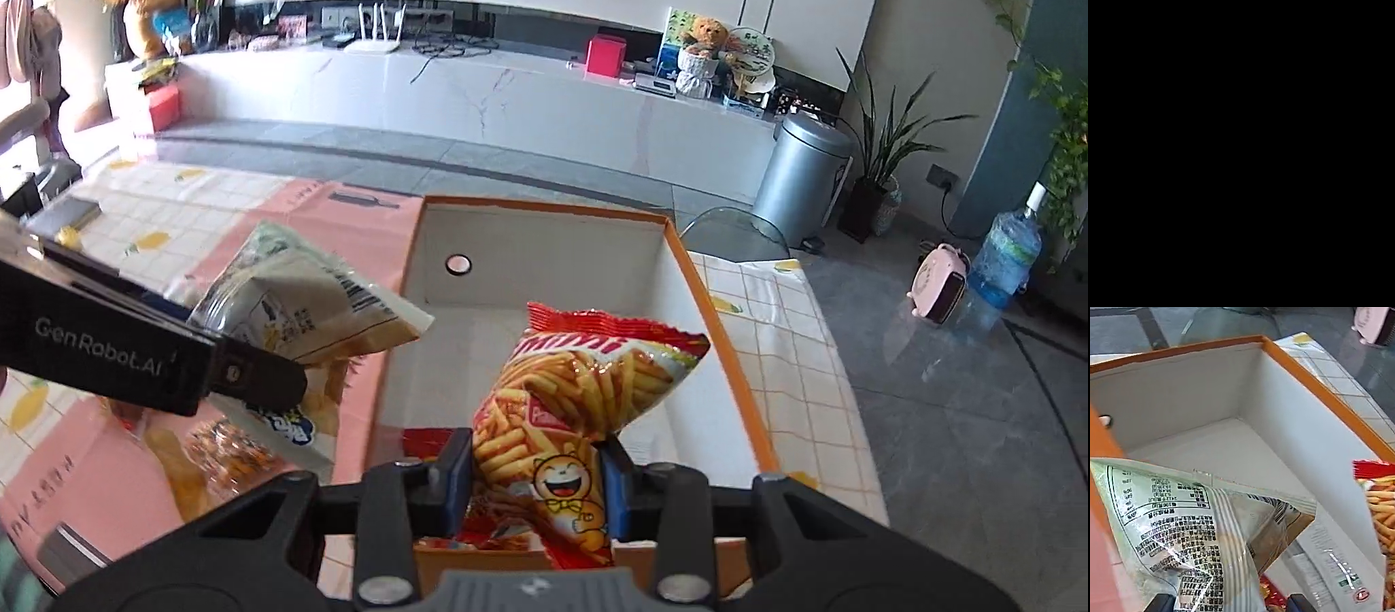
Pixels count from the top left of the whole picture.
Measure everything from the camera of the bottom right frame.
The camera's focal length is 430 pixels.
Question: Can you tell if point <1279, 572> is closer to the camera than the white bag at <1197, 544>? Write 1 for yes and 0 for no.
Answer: 0

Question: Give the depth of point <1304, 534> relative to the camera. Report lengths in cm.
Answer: 39.4 centimetres

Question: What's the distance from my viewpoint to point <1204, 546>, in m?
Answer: 0.134 metres

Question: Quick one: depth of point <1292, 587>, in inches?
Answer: 14.2 inches

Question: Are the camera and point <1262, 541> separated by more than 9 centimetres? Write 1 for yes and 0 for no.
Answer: 1

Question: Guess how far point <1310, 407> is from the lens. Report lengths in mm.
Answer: 419 millimetres

